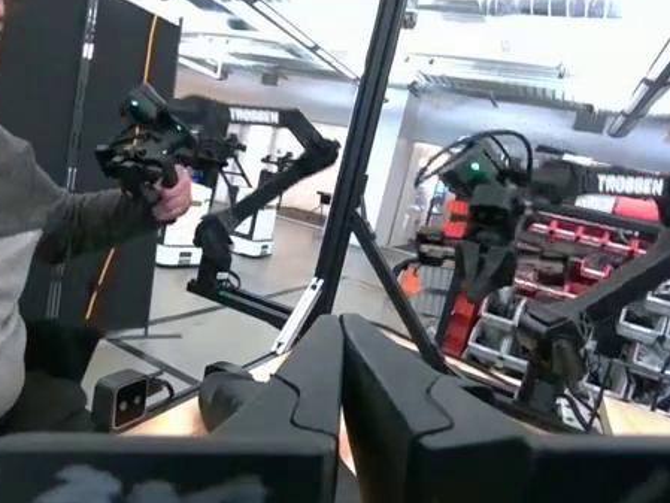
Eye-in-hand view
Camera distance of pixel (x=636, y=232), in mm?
About 2131 mm from the camera.
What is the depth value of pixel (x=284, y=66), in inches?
Roughly 200.8 in.
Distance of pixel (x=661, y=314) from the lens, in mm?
2039 mm from the camera.
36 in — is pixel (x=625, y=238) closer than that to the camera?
no
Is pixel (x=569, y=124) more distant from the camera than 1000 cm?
no
